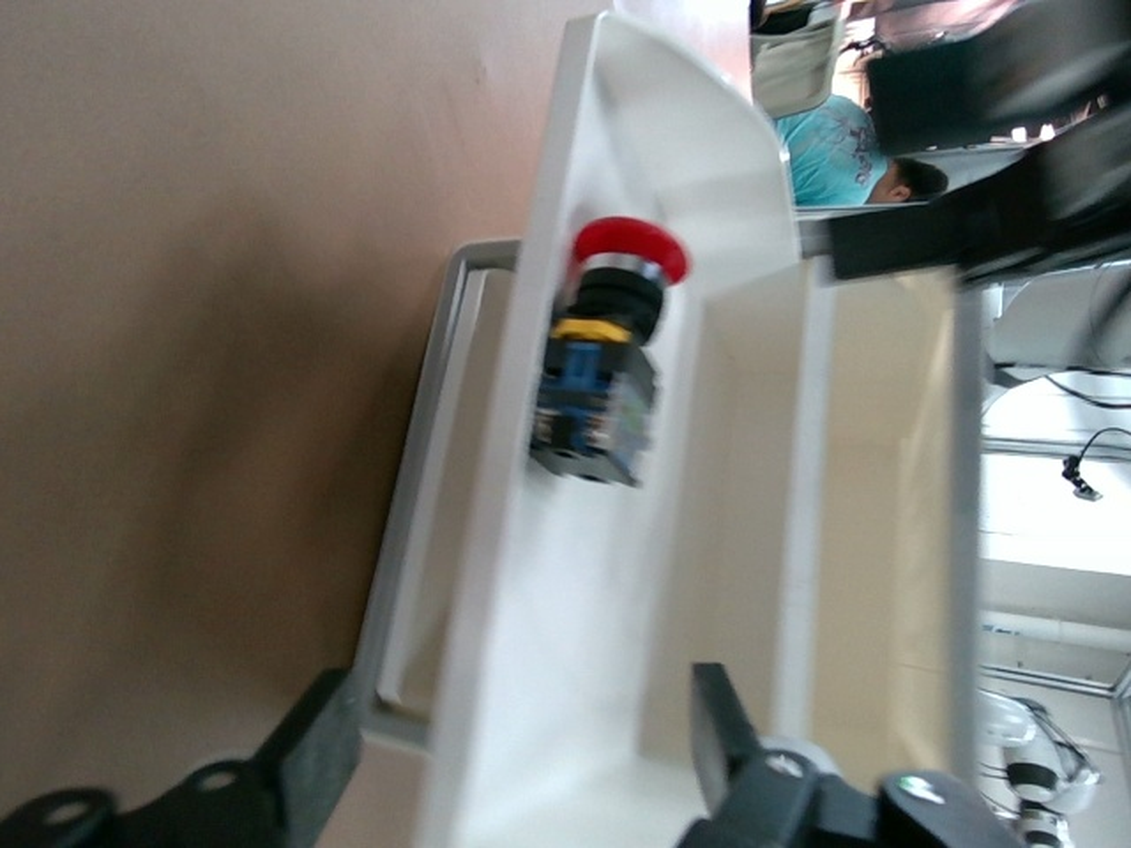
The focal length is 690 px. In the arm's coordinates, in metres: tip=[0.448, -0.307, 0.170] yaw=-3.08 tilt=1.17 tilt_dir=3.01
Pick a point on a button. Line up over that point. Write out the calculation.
Button: pixel (601, 354)
Where the gripper would land: (82, 572)
Offset right in the image ≈ 0.070 m
Offset up in the image ≈ 0.071 m
Image right, in the arm's axes = (cos(yaw), sin(yaw)) = (cos(-3.08), sin(-3.08)) = (-0.998, -0.062)
Image up, in the arm's axes = (-sin(yaw), cos(yaw)) = (0.062, -0.998)
Move = offset right * image right + offset up * image up = 0.070 * (-0.998, -0.062) + 0.071 * (0.062, -0.998) = (-0.065, -0.075) m
Target = tip + move = (0.448, -0.307) + (-0.065, -0.075) = (0.383, -0.382) m
Distance to move = sqrt((-0.065)^2 + (-0.075)^2) = 0.099 m
Lined up before the move (within 0.02 m)? 0.099 >= 0.02, so no
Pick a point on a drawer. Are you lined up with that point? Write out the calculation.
Drawer: pixel (584, 583)
Where the gripper would land: (82, 572)
Offset right in the image ≈ 0.104 m
Offset up in the image ≈ -0.027 m
Image right, in the arm's axes = (cos(yaw), sin(yaw)) = (cos(-3.08), sin(-3.08)) = (-0.998, -0.062)
Image up, in the arm's axes = (-sin(yaw), cos(yaw)) = (0.062, -0.998)
Move = offset right * image right + offset up * image up = 0.104 * (-0.998, -0.062) + (-0.027) * (0.062, -0.998) = (-0.105, 0.020) m
Target = tip + move = (0.448, -0.307) + (-0.105, 0.020) = (0.343, -0.287) m
Distance to move = sqrt((-0.105)^2 + 0.020^2) = 0.107 m
Lined up (within 0.02 m)? 0.107 >= 0.02, so no
